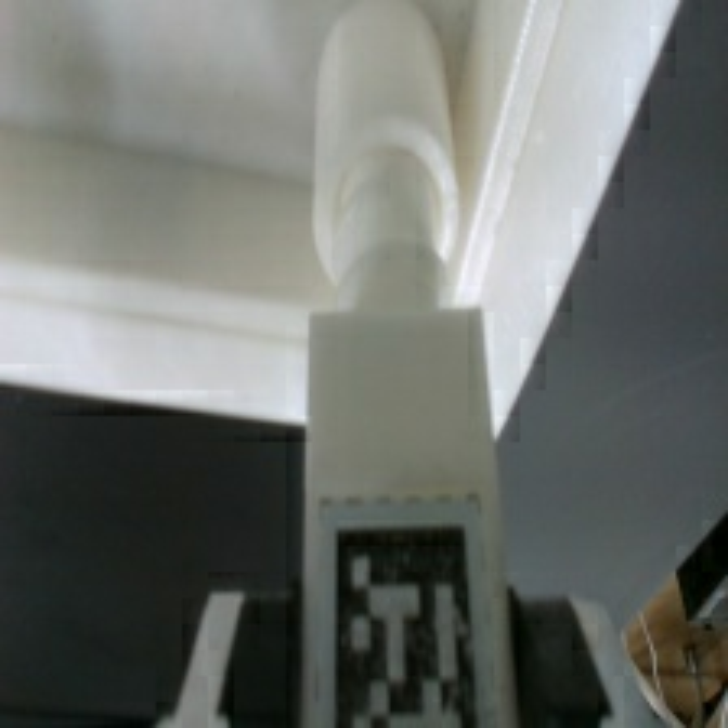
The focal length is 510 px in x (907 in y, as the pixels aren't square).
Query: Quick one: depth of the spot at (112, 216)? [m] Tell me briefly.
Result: Around 0.128 m.
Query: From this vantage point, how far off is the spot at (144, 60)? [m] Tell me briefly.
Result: 0.126 m from the camera.
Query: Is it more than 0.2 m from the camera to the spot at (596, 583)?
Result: Yep
